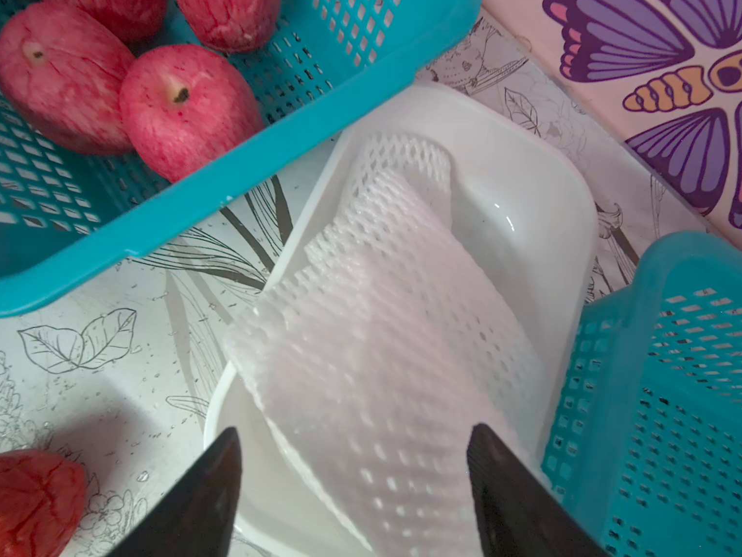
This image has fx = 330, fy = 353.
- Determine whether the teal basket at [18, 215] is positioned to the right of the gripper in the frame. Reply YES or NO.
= NO
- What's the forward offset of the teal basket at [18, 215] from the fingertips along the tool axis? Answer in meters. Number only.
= 0.080
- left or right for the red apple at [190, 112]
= left
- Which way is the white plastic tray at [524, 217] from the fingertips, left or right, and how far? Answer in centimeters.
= right: 12.1
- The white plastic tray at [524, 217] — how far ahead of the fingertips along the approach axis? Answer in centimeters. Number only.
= 16.6
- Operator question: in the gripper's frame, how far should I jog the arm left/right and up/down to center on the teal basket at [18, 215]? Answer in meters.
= left: 0.157, up: 0.038
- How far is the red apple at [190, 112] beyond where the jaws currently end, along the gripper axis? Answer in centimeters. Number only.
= 11.6
